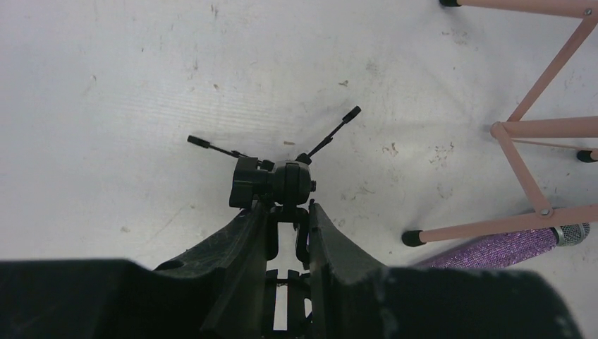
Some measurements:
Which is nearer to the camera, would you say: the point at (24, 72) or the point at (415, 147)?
The point at (24, 72).

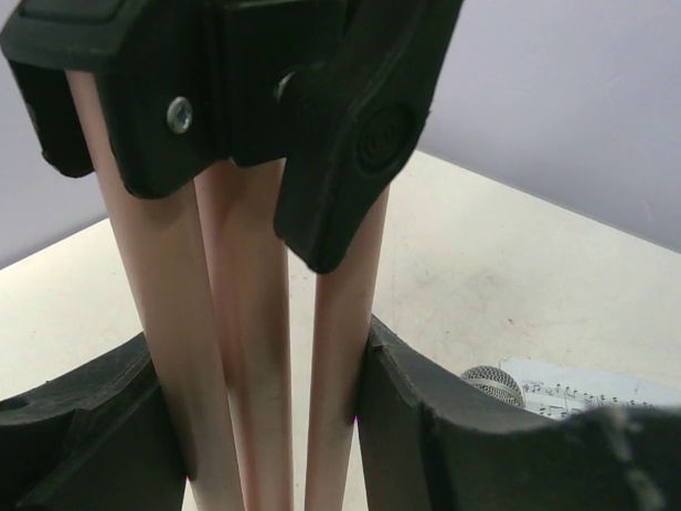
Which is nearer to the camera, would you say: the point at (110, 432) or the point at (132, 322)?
The point at (110, 432).

